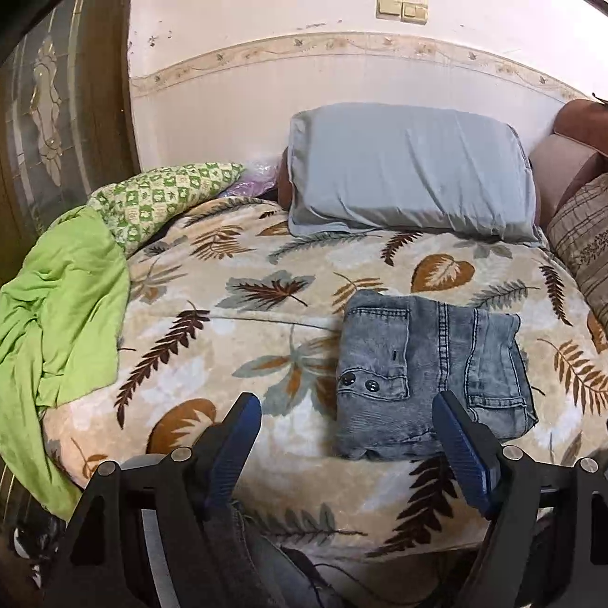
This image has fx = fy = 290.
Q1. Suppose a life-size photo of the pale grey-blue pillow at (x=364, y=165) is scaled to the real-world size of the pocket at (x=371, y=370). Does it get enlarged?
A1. no

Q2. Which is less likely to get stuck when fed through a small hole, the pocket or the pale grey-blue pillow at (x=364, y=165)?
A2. the pocket

